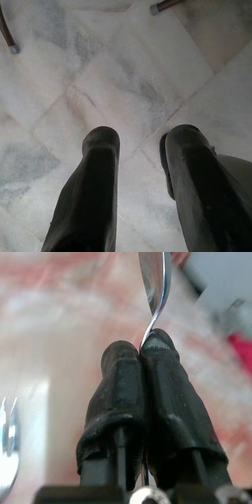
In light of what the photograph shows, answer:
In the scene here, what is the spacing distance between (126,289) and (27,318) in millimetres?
184

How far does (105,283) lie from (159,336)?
0.28 metres

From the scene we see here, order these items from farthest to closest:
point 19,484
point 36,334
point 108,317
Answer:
point 108,317 > point 36,334 > point 19,484

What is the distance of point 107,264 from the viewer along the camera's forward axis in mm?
391

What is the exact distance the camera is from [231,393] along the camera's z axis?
10.45 inches

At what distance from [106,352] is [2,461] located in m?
0.10

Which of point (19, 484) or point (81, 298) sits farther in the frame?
point (81, 298)

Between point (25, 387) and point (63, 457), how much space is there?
0.07 meters

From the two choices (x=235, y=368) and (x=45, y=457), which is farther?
(x=235, y=368)

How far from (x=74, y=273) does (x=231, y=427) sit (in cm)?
30.6

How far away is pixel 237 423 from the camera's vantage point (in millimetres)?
231

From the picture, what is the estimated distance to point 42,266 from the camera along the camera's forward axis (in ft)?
1.00

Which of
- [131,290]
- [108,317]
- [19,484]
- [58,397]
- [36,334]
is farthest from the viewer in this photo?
[131,290]

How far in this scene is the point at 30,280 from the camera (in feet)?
0.89

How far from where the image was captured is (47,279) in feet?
0.94

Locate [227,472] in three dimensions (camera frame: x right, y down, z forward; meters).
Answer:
(0.032, 0.031, 0.067)

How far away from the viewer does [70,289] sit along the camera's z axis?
28.8 centimetres

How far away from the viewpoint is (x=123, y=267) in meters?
0.41

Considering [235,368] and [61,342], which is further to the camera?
[235,368]

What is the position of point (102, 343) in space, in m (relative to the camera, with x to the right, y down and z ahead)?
(-0.028, -0.040, 0.240)

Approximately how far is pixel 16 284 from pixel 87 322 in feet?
0.31

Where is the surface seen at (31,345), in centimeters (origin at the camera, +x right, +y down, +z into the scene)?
(-9.1, -3.1, 20.2)

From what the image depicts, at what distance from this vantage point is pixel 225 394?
261 millimetres
